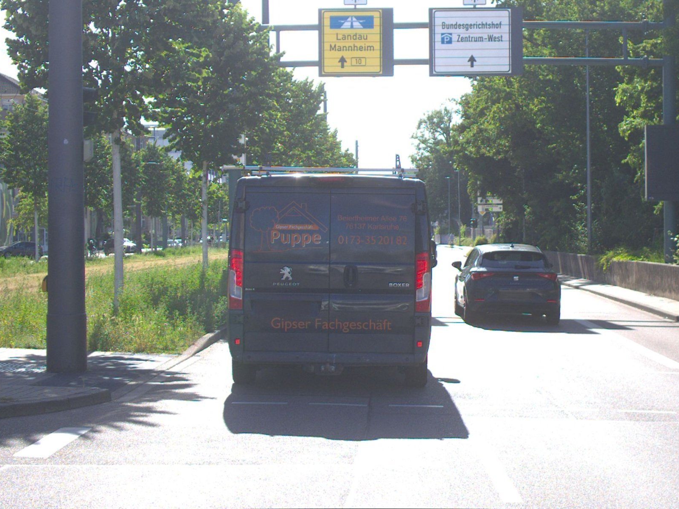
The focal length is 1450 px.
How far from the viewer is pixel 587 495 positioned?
8.84m

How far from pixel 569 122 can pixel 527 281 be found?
31.6m

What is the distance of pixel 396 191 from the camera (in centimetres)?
1384

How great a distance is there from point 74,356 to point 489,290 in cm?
1105

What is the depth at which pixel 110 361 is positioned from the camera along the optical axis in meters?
17.5

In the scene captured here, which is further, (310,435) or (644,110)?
(644,110)

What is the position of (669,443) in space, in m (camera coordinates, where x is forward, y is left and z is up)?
(11.33, -2.58, -1.47)

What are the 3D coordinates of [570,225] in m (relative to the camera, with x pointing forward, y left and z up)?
(65.79, -10.50, 1.31)

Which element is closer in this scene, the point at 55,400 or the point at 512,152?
the point at 55,400

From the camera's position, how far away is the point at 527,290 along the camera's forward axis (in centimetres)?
2528

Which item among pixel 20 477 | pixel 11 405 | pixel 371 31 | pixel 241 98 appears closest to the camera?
pixel 20 477

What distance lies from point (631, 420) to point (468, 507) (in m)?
4.57

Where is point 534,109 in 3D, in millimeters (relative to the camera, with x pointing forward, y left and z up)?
(63077, -8448, 6260)

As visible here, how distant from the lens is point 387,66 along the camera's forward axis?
3648 centimetres

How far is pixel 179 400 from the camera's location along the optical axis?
13.7 m

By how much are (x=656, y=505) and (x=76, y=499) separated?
3.42 m

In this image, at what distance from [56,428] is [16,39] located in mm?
10921

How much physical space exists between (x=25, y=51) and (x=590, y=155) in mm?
43643

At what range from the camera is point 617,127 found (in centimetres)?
5455

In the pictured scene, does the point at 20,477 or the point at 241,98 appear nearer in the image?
the point at 20,477

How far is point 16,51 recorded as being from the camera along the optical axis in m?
21.7

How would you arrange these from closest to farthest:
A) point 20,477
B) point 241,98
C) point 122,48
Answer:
point 20,477 → point 122,48 → point 241,98

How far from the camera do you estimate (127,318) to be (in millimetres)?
19555
